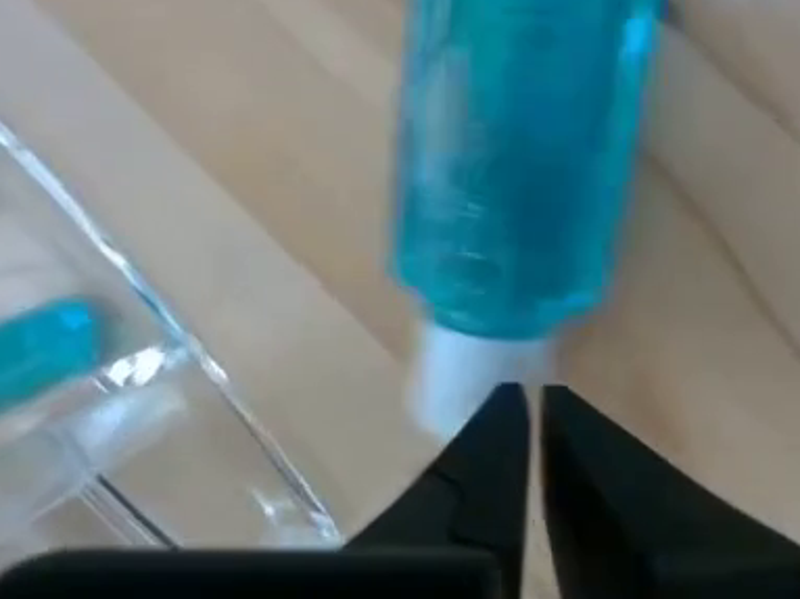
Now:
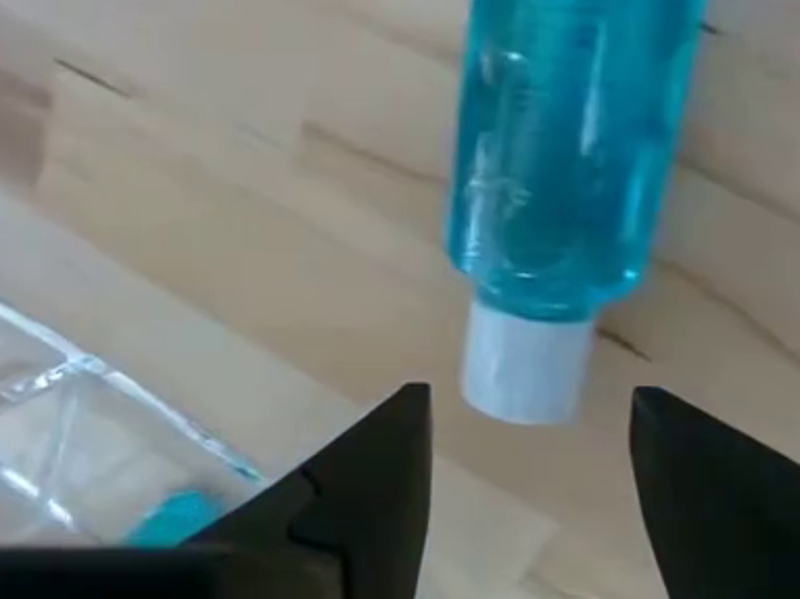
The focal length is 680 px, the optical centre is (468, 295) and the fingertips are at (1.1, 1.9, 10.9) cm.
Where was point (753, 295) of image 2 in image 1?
[725, 213]
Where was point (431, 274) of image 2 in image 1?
[384, 99]
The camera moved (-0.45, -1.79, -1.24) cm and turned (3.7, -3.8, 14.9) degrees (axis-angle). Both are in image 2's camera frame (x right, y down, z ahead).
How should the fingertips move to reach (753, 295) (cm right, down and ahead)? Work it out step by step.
In image 1: (725, 213)
Lens distortion: small
Corrected for the turn = (725, 213) rotated by (-3.7, 3.8, -14.9) degrees = (750, 185)
Shift in y = 185 - 295 = -110 px
Pixels from centre = 185 - 295 = -110 px
Depth = (focal length · move down - pixels from centre · move ahead) / shift = (680 · (-1.79) - (-110) · (-1.24)) / (-110) = (-1217.2 - 136.4) / (-110) = -1353.6 / (-110) = 12.3 cm
Right of the camera = (x - centre x) · depth / focal length = (753 - 468) · 12.3 / 680 = 5.2 cm
Down from the camera = (y - centre y) · depth / focal length = (295 - 295) · 12.3 / 680 = 0.0 cm
Offset = (right, down, depth) - fingertips = (5.2, 0.0, 12.3) - (1.1, 1.9, 10.9) = (4.1, -1.9, 1.4) cm
Would closing now pinch that exact spot? no
